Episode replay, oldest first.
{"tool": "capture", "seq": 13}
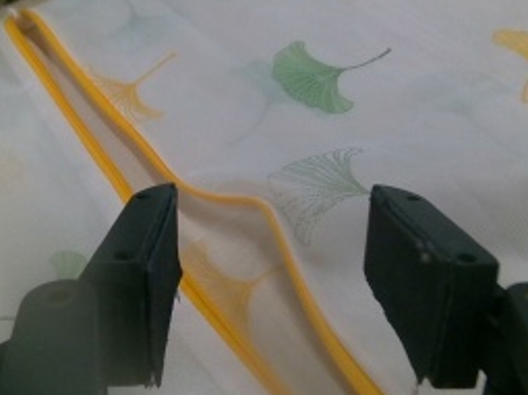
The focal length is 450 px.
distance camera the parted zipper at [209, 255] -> The distance from the camera to the parted zipper at [209, 255] is 7.0 in.
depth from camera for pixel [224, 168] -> Pixel [224, 168] appears at a camera distance of 7.8 in.
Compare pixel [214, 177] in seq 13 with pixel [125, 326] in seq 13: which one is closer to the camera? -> Checking pixel [214, 177] in seq 13 against pixel [125, 326] in seq 13, the one with less depth is pixel [125, 326] in seq 13.
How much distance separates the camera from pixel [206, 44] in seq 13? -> The picture puts pixel [206, 44] in seq 13 at a depth of 9.7 in.
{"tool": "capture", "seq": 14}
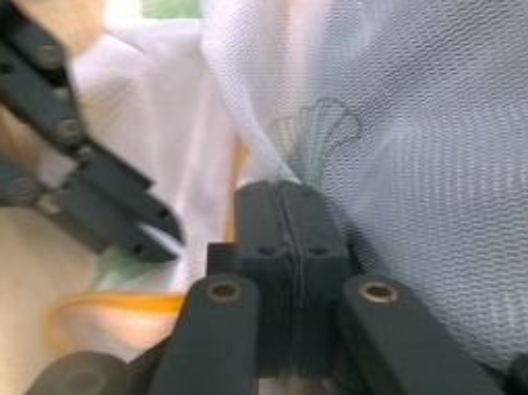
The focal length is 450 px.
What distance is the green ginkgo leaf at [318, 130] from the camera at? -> The distance between the lens and the green ginkgo leaf at [318, 130] is 4.7 in.
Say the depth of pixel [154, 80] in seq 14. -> The estimated depth of pixel [154, 80] in seq 14 from the camera is 7.5 in.
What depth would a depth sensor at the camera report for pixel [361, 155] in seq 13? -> Pixel [361, 155] in seq 13 sits 7.9 in from the camera.
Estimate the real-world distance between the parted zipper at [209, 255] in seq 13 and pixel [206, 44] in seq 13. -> Going straight from the parted zipper at [209, 255] in seq 13 to pixel [206, 44] in seq 13 covers 5.1 in.
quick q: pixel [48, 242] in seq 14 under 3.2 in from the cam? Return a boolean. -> false
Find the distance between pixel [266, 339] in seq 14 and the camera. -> Seen from the camera, pixel [266, 339] in seq 14 lies at a depth of 3.2 in.
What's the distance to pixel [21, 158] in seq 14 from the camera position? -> The camera is separated from pixel [21, 158] in seq 14 by 7.3 in.
